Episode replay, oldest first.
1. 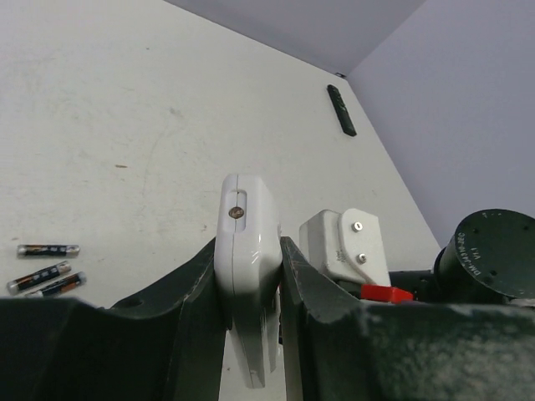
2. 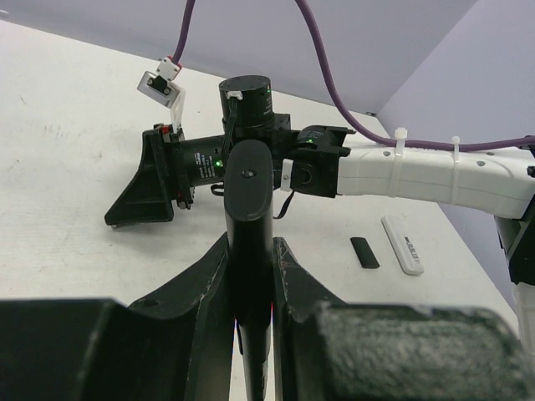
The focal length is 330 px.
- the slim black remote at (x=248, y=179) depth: 9 cm
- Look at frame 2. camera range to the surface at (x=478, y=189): 31 cm
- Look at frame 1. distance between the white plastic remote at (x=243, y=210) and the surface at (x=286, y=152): 47 cm
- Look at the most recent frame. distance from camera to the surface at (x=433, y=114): 93 cm
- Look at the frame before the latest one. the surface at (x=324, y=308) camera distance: 7 cm
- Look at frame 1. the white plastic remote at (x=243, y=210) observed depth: 11 cm
